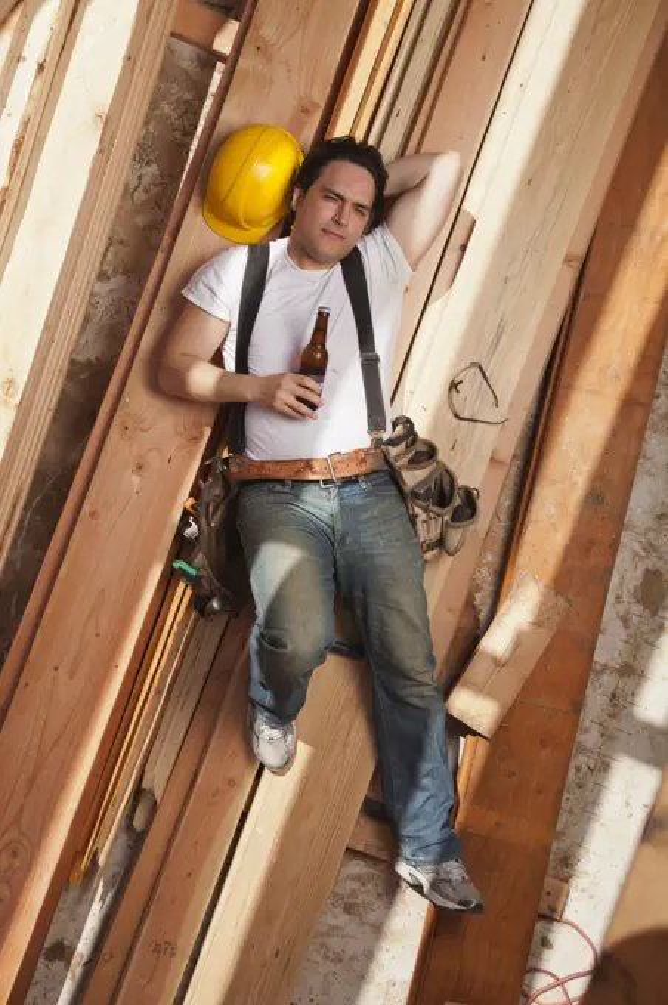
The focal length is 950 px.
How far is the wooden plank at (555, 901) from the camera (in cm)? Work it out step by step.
Edges: (558, 879), (549, 920)
Real size ≈ 15.7 cm
Size in pixels = sqrt((558 - 549)^2 + (920 - 879)^2) = 42 px
Distance from the camera = focal length * real size / size in pixels = 950 * 15.7 / 42 = 355.1 cm
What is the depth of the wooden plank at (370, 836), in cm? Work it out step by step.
Edges: (347, 841), (393, 859)
Real size ≈ 17.5 cm
Size in pixels = sqrt((393 - 347)^2 + (859 - 841)^2) = 49 px
Distance from the camera = focal length * real size / size in pixels = 950 * 17.5 / 49 = 339.3 cm
